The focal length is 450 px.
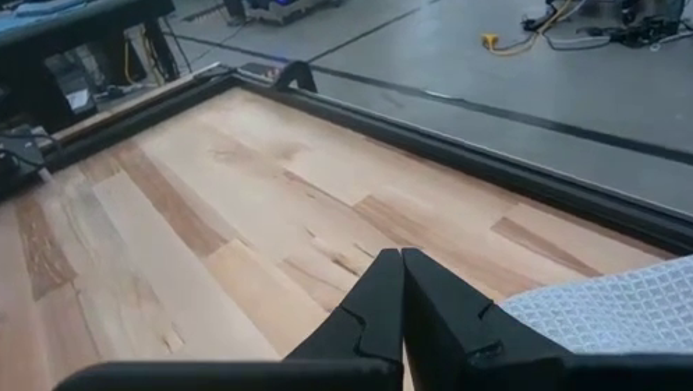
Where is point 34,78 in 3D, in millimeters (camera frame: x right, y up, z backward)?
(-628, 234, -904)

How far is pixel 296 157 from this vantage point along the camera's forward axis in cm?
51.7

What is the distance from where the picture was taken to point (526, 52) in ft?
9.007

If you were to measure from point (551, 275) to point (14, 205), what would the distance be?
0.634 m

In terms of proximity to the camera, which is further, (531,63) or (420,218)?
(531,63)

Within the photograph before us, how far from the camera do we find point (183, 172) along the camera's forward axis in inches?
21.67

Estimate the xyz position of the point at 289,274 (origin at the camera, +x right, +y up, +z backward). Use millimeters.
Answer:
(-46, -63, -363)

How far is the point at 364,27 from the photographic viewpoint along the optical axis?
3845 mm

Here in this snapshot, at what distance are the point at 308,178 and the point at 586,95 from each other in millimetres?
2137

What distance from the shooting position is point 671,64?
2.201 meters

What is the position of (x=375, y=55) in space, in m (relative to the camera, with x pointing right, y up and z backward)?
(0.215, 1.032, -3.303)

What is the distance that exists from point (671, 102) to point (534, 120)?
570 millimetres

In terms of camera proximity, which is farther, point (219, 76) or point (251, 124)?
point (219, 76)

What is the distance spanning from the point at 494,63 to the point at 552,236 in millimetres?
2654

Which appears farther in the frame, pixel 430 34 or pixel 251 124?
pixel 430 34

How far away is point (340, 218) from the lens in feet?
1.331

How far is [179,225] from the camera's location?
0.458 meters

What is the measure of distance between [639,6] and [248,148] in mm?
3180

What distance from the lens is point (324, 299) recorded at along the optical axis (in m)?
0.332

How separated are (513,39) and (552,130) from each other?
1.234 m

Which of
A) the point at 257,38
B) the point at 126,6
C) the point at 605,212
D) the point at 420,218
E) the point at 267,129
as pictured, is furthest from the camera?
the point at 257,38

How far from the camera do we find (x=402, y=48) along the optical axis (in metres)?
3.282

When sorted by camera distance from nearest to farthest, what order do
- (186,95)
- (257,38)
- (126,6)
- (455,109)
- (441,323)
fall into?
1. (441,323)
2. (186,95)
3. (126,6)
4. (455,109)
5. (257,38)
